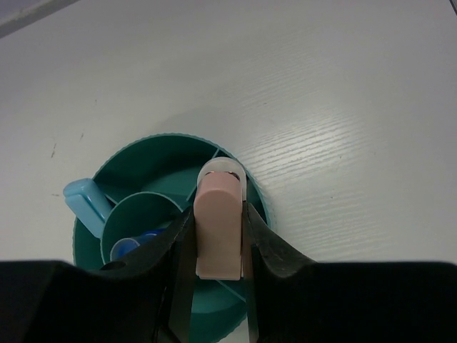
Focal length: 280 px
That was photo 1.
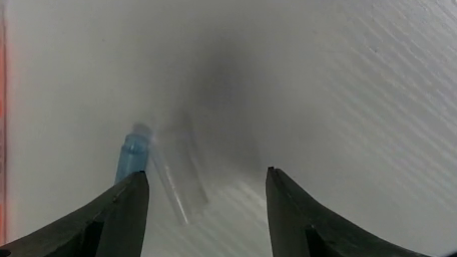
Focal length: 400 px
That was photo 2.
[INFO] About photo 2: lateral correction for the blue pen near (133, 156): Left.
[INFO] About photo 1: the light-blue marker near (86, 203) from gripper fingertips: 10.3 cm.
